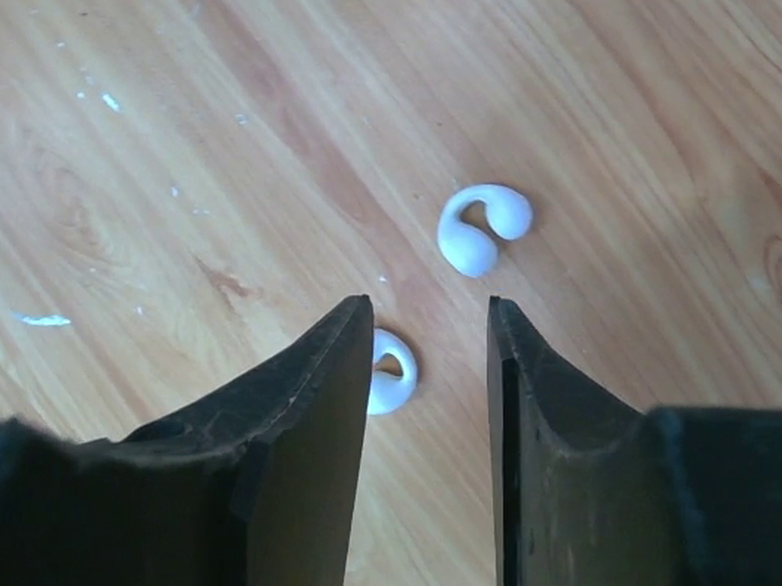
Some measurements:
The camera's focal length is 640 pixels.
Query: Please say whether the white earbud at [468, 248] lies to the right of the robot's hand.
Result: Yep.
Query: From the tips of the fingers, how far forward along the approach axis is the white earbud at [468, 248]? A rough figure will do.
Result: Approx. 0.03 m.
